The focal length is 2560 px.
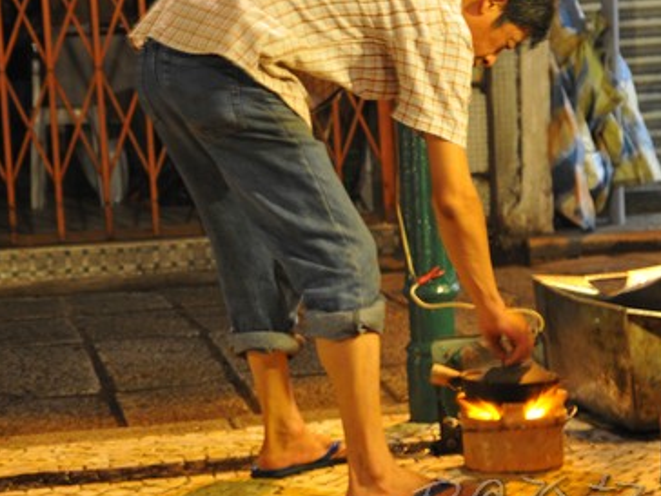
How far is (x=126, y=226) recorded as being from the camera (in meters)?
14.5

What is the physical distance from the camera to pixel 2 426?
30.8ft

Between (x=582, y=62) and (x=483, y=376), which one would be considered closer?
(x=483, y=376)

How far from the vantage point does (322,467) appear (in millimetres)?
8274

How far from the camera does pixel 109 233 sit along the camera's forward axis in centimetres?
1359

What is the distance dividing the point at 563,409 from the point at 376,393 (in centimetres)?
77

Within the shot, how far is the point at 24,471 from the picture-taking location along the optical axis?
8352 mm

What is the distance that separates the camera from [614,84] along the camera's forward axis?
47.6 feet

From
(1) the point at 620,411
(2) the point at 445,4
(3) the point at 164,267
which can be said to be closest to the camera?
(2) the point at 445,4

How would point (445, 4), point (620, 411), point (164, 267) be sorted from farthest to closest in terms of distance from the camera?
point (164, 267) > point (620, 411) > point (445, 4)

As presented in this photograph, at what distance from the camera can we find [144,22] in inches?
291

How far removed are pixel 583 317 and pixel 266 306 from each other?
1.30 m

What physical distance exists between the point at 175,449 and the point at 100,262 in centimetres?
491

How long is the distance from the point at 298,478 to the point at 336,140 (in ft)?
17.5

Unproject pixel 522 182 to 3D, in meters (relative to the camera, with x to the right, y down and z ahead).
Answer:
(1.02, -0.35, 13.68)

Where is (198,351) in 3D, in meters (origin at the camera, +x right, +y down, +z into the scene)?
(-0.57, 0.44, 11.01)

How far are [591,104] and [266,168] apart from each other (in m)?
7.45

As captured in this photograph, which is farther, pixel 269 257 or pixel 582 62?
pixel 582 62

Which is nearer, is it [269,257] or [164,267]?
[269,257]

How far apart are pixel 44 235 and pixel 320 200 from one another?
691cm

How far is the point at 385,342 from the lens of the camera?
11.0 meters

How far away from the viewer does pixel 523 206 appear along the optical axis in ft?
45.0

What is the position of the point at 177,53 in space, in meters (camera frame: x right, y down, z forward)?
(-0.43, -0.55, 7.21)
